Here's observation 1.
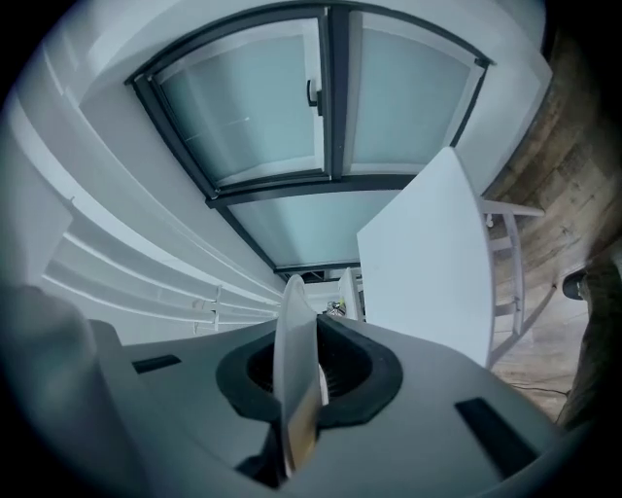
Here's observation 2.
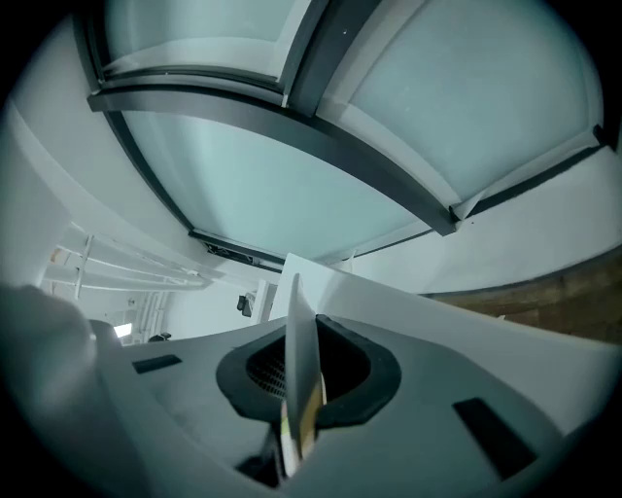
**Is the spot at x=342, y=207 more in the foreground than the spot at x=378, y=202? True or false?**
False.

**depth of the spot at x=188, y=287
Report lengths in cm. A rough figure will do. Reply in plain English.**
Depth: 207 cm.

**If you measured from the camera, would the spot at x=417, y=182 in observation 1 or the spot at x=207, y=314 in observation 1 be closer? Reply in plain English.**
The spot at x=417, y=182 in observation 1 is nearer the lens.

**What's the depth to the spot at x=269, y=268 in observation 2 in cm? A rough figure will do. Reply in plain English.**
I'd say 260 cm.

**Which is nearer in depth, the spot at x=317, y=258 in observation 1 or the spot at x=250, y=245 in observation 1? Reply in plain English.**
It looks like the spot at x=250, y=245 in observation 1 is nearer.

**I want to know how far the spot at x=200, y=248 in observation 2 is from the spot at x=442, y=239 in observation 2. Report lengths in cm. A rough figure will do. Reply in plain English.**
Straight line: 258 cm.

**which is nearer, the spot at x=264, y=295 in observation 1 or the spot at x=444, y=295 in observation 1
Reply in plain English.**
The spot at x=444, y=295 in observation 1, it seems.

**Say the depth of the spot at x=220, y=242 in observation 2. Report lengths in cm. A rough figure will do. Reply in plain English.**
I'd say 157 cm.

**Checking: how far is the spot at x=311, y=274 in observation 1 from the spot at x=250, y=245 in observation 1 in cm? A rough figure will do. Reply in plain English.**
My estimate is 171 cm.

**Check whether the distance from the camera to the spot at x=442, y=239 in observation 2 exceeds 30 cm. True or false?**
True.

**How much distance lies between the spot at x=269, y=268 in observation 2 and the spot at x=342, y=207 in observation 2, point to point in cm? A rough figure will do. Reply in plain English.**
That's roughly 223 cm.

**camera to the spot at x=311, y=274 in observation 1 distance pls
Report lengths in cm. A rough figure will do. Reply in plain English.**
Roughly 299 cm from the viewpoint.

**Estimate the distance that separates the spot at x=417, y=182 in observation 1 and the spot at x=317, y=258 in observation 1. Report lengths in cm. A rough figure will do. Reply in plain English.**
Estimated: 184 cm.

